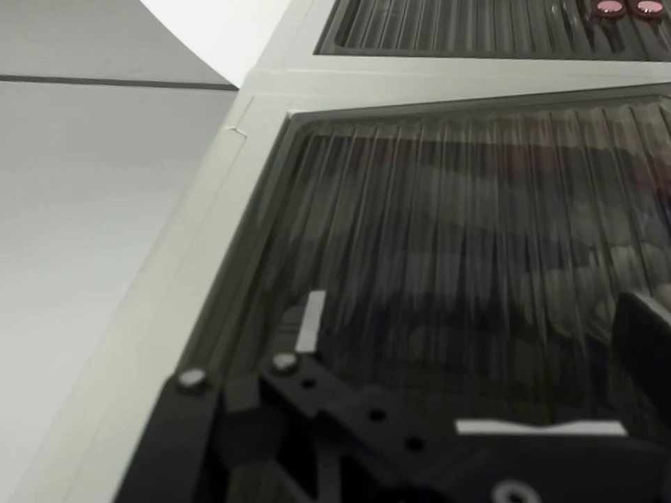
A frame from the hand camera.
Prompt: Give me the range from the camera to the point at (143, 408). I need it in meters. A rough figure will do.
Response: 0.18

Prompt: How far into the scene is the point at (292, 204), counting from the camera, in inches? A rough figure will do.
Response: 10

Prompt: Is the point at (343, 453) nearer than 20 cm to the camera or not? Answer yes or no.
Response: yes

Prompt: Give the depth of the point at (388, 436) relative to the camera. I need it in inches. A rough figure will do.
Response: 3

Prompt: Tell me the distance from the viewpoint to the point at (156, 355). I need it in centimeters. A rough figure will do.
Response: 20

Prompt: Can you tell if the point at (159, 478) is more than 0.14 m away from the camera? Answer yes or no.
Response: no

